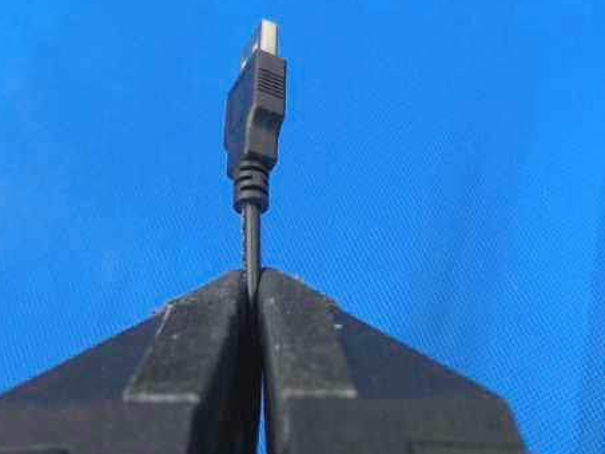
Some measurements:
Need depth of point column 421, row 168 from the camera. 27.3 cm
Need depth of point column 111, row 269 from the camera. 25.0 cm
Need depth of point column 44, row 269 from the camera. 24.9 cm
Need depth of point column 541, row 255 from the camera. 26.0 cm
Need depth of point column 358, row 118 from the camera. 28.1 cm
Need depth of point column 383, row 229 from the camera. 26.1 cm
